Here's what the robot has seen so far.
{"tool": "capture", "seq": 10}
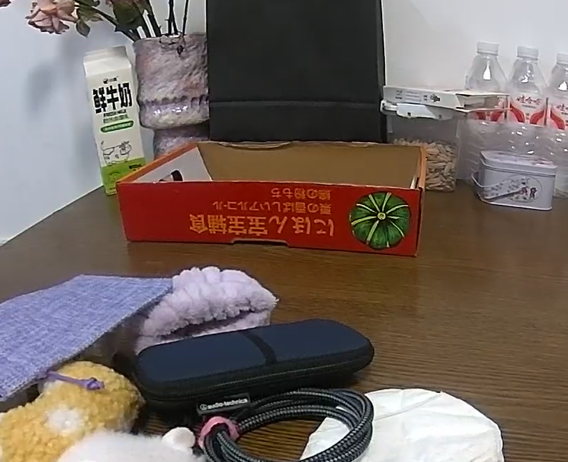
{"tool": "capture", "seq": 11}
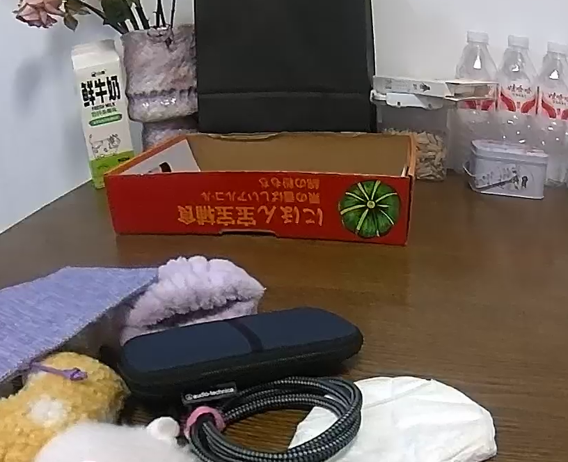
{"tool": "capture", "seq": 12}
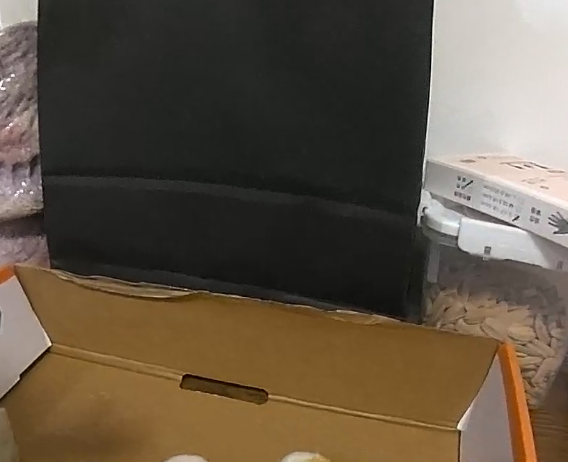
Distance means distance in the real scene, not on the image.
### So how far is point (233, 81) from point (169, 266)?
approximately 126 mm

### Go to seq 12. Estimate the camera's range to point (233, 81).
approximately 275 mm

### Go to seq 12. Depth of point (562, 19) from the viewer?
approximately 306 mm

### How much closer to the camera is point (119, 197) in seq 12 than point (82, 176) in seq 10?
672 mm

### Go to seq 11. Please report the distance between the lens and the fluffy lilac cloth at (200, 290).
approximately 325 mm

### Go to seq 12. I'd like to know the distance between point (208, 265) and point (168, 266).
approximately 29 mm

